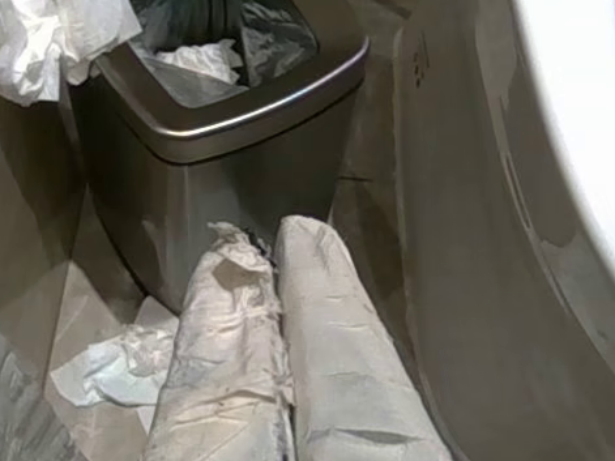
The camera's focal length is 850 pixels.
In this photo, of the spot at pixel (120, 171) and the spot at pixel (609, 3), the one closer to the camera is the spot at pixel (609, 3).
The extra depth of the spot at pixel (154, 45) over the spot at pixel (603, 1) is 9.6 inches.
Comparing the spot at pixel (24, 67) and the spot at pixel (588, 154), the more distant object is the spot at pixel (24, 67).
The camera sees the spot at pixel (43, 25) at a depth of 21.8 inches.
